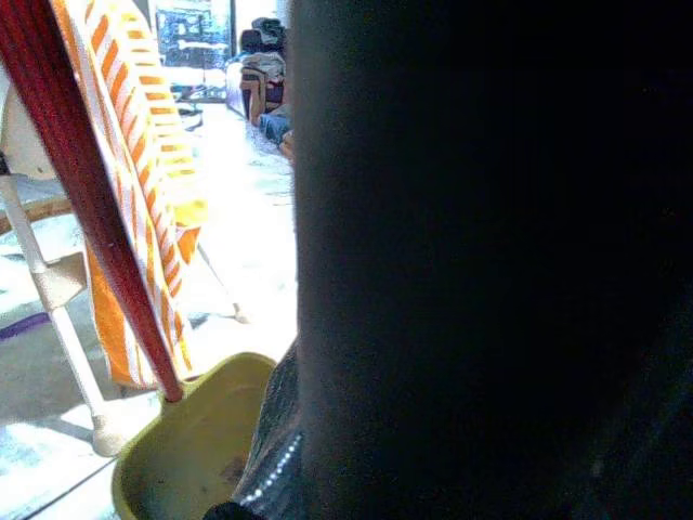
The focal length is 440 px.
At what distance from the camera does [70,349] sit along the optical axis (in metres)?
0.917

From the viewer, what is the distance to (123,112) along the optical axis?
901 mm

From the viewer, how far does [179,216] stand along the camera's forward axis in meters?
1.100

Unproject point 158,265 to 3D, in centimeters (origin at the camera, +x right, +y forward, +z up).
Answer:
(-44.2, 103.1, -3.2)

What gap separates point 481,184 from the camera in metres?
0.049

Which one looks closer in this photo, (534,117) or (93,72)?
(534,117)

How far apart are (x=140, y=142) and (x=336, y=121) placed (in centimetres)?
101.3

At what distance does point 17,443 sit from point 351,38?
4.033ft

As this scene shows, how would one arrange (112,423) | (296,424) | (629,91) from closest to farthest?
(629,91) < (296,424) < (112,423)

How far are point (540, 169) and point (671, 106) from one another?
1.5 centimetres

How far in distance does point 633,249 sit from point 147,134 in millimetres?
1045

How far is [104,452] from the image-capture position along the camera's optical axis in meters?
0.940

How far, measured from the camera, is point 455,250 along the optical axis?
51 mm

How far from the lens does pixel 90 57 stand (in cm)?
82.1

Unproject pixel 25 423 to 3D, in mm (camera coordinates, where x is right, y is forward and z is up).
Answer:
(-729, 996, -388)

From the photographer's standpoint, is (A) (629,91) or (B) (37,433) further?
(B) (37,433)

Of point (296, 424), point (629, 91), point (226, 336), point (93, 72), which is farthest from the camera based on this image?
point (226, 336)

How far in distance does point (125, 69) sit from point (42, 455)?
0.822 metres

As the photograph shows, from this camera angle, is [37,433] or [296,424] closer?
[296,424]

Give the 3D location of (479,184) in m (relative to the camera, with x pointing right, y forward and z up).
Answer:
(0.015, 0.049, 0.008)

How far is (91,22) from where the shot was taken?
82.8 centimetres

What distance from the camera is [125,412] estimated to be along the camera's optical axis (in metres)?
1.046

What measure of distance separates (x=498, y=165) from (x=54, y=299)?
105.6 cm
